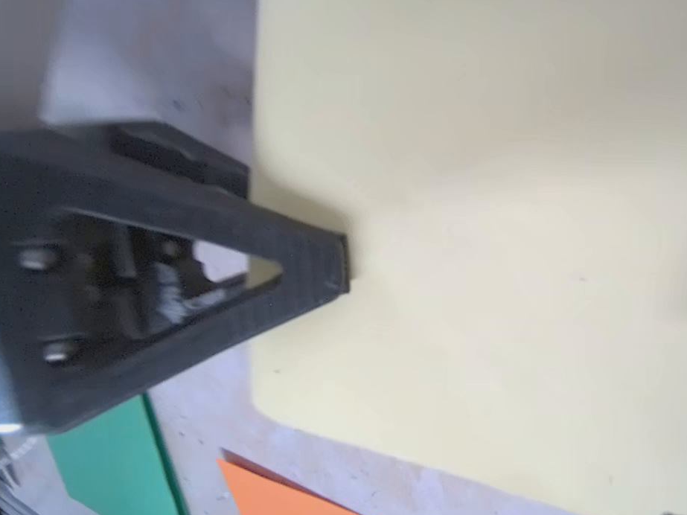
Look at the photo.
Give the depth of pixel (401, 254) relative to the camera. I need it in cm. Format: JSON
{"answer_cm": 14.9}

Guess how far pixel (261, 246) is from the lens. I need it in cm. Format: JSON
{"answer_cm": 12.9}

Need to know the nearer one: pixel (131, 493) or pixel (114, 208). Format: JSON
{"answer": "pixel (114, 208)"}

What's the depth to pixel (655, 393)? I need it in cm. Format: JSON
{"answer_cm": 11.9}

